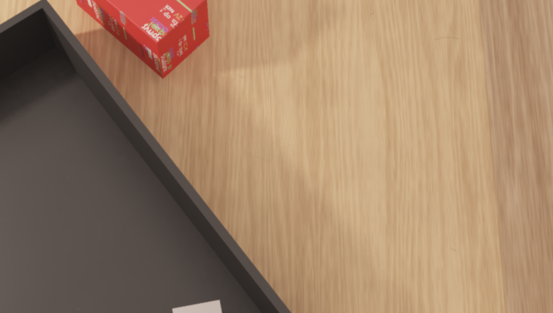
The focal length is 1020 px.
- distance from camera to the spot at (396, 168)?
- roughly 93.9 centimeters
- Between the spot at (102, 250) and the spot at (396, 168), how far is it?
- roughly 27.8 centimeters
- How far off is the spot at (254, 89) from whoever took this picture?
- roughly 96.7 centimeters
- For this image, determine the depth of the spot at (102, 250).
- roughly 89.8 centimeters
